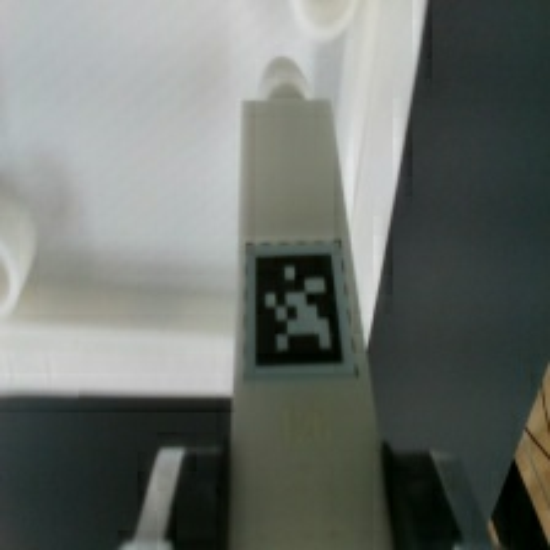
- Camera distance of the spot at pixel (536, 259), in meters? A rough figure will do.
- The spot at pixel (536, 259) sits about 0.27 m away.
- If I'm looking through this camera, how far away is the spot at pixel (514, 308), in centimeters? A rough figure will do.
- Approximately 28 cm.
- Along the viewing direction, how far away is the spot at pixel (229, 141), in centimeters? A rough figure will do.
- 22 cm.
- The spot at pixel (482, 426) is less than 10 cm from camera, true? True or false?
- False.
